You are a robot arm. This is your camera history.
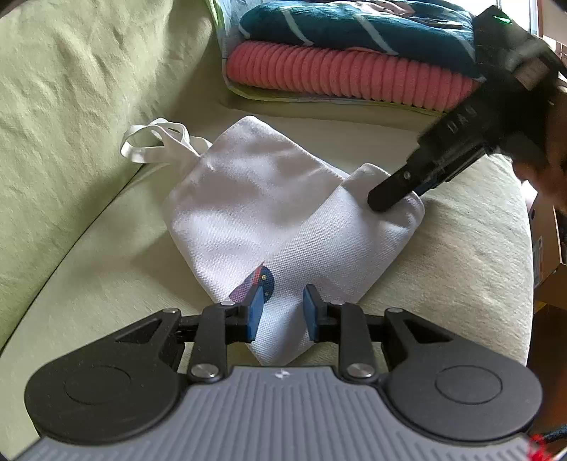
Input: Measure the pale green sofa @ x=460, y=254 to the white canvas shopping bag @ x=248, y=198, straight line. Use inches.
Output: Roughly 7 inches
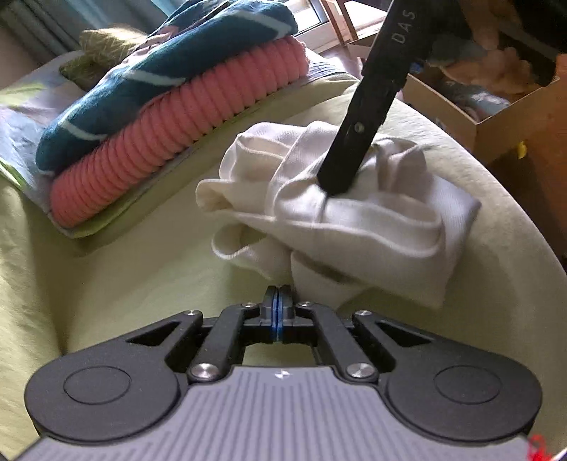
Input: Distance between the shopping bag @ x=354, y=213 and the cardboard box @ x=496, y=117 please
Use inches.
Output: Roughly 15 inches
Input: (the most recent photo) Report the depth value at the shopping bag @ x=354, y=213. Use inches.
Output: Roughly 5 inches
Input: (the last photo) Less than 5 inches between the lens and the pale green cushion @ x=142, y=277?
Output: No
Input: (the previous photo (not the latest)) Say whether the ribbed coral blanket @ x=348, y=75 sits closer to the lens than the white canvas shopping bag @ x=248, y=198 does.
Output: No
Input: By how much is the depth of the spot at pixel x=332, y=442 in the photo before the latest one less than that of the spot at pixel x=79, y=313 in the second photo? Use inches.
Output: 11 inches
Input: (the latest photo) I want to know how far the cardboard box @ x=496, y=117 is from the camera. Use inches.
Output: Roughly 12 inches
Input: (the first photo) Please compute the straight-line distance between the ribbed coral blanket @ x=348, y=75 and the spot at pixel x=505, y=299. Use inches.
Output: Roughly 15 inches
